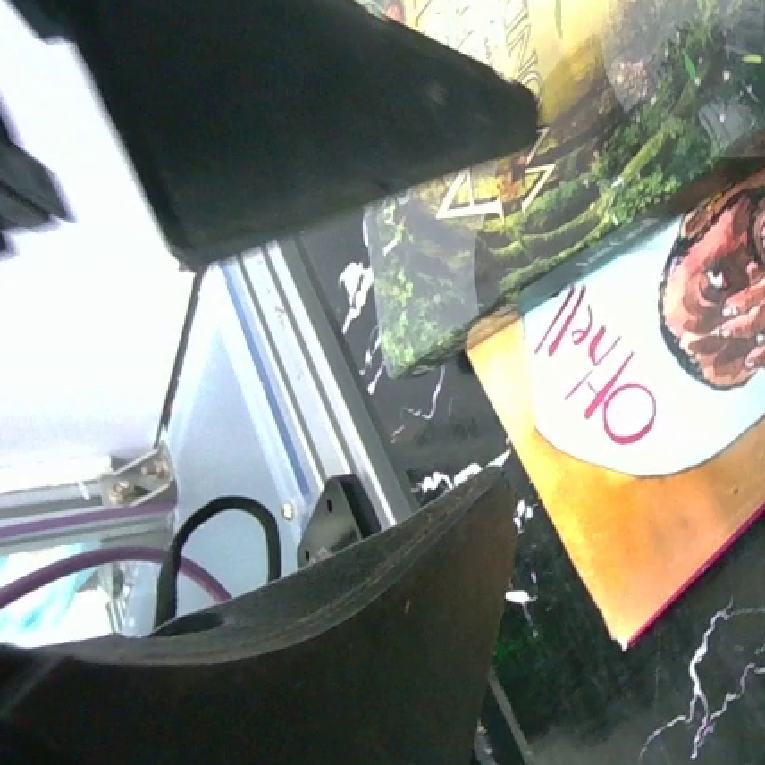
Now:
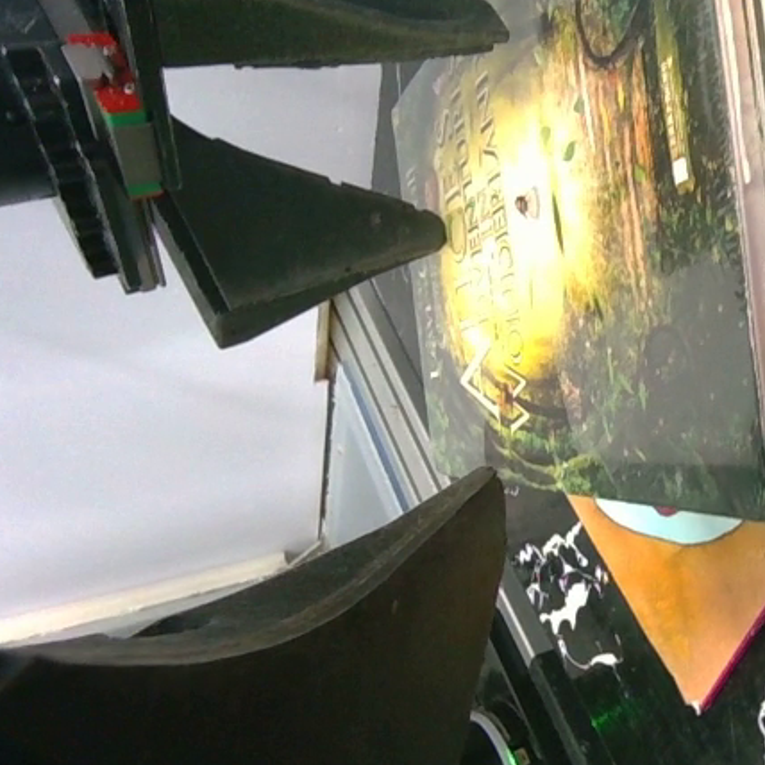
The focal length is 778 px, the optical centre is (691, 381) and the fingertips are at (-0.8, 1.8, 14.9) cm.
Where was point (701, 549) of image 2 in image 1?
[658, 482]
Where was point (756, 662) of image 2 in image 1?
[698, 608]
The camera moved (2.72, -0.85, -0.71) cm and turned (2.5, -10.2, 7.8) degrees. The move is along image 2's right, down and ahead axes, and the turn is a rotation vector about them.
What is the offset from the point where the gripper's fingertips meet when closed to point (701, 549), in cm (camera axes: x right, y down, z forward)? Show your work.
Same point in image 1: (658, 482)
Lens distortion: small
With the camera's turn undone = (658, 482) rotated by (-2.5, 10.2, -7.8) degrees = (814, 512)
Parallax in x = 814 - 701 = 113 px
Pixels from centre = 814 - 691 = 123 px
Depth = (focal length × move right - pixels from centre × move ahead) / parallax = (778 × 2.72 - 123 × (-0.71)) / 113 = (2116.16 - (-87.33)) / 113 = 2203.49 / 113 = 19.5 cm
Right of the camera = (x - centre x) × depth / focal length = (701 - 691) × 19.5 / 778 = 0.3 cm
Down from the camera = (y - centre y) × depth / focal length = (549 - 381) × 19.5 / 778 = 4.2 cm
Offset = (right, down, depth) - fingertips = (0.3, 4.2, 19.5) - (-0.8, 1.8, 14.9) = (1.1, 2.4, 4.6) cm
Between the fingers? no
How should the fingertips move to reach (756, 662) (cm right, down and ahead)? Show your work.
Same point in image 1: (698, 608)
Lens distortion: small
With the camera's turn undone = (698, 608) rotated by (-2.5, 10.2, -7.8) degrees = (873, 638)
Parallax in x = 873 - 756 = 117 px
Pixels from centre = 873 - 691 = 182 px
Depth = (focal length × move right - pixels from centre × move ahead) / parallax = (778 × 2.72 - 182 × (-0.71)) / 117 = (2116.16 - (-129.22)) / 117 = 2245.38 / 117 = 19.2 cm
Right of the camera = (x - centre x) × depth / focal length = (756 - 691) × 19.2 / 778 = 1.6 cm
Down from the camera = (y - centre y) × depth / focal length = (662 - 381) × 19.2 / 778 = 6.9 cm
Offset = (right, down, depth) - fingertips = (1.6, 6.9, 19.2) - (-0.8, 1.8, 14.9) = (2.4, 5.1, 4.3) cm
Between the fingers? no
